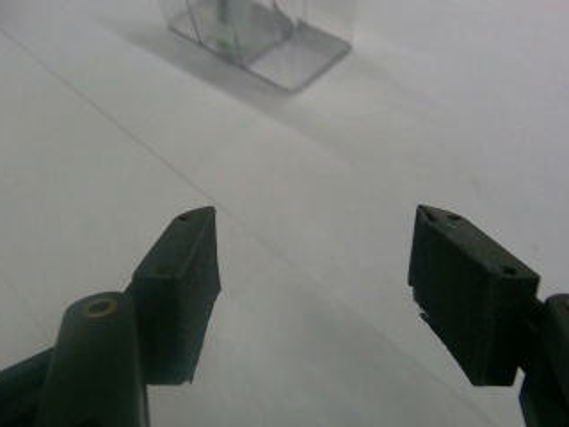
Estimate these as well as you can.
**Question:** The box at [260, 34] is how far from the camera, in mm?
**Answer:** 243

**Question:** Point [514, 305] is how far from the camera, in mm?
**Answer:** 71

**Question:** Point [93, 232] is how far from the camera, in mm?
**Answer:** 186

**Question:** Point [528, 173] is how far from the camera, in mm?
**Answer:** 180

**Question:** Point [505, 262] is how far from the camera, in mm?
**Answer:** 74

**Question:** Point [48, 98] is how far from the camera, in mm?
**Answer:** 247

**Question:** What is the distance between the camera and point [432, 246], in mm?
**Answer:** 90

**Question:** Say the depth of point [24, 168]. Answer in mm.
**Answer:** 216

